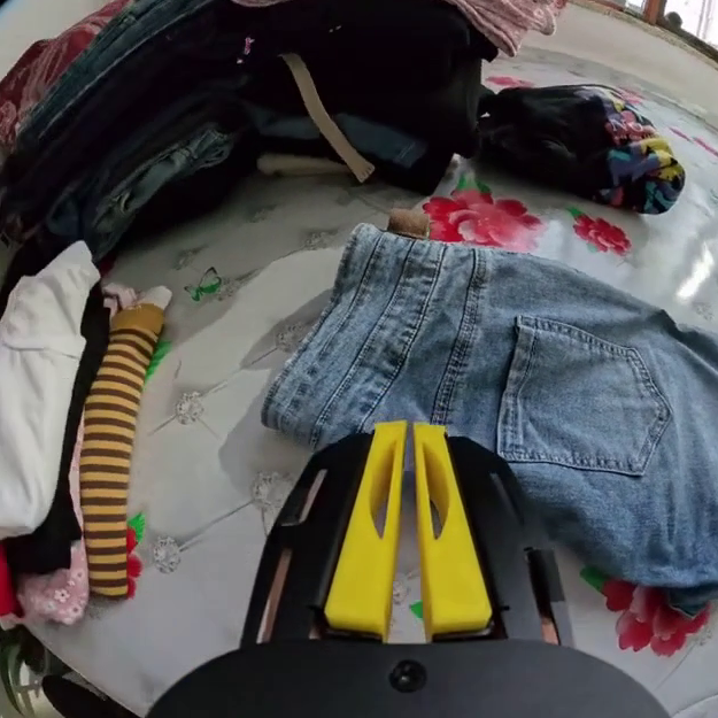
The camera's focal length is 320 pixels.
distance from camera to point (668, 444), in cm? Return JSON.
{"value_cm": 17.2}
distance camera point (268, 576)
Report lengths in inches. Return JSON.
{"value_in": 2.5}
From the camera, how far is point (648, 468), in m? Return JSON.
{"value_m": 0.164}
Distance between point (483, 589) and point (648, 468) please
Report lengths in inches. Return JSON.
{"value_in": 8.5}
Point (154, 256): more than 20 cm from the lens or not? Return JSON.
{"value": true}
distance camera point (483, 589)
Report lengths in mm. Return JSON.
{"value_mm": 54}
